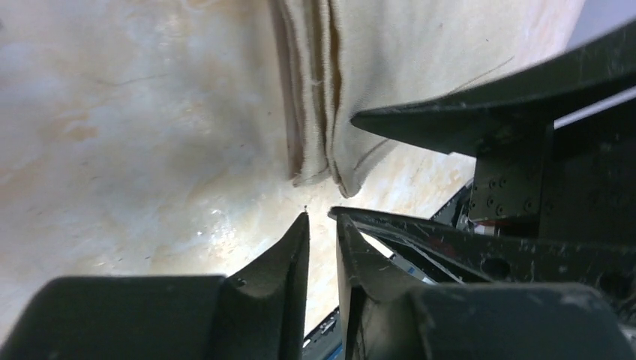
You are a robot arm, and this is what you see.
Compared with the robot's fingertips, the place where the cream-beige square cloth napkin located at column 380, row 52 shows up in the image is higher.
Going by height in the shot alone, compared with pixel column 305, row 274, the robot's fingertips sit higher.
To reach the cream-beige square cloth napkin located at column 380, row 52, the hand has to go right.
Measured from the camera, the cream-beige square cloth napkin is 17.7 cm away.
